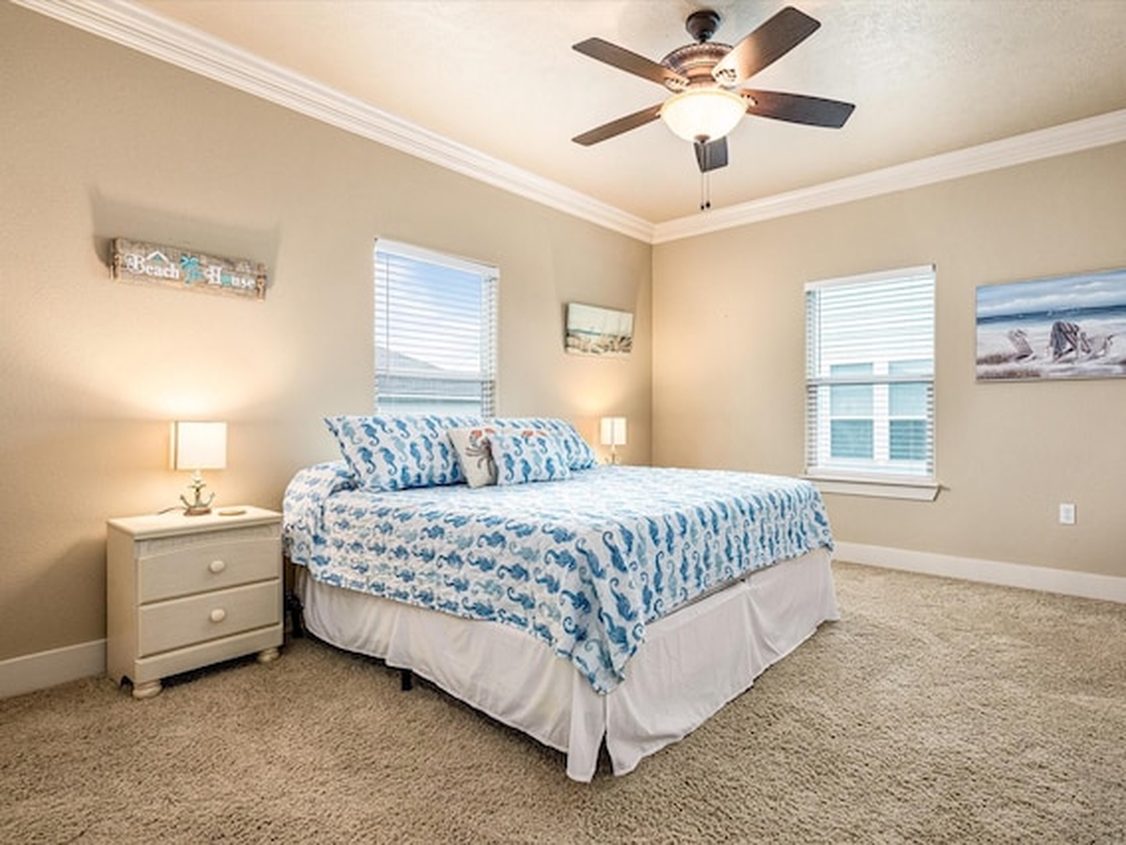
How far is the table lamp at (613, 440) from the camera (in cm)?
498.2
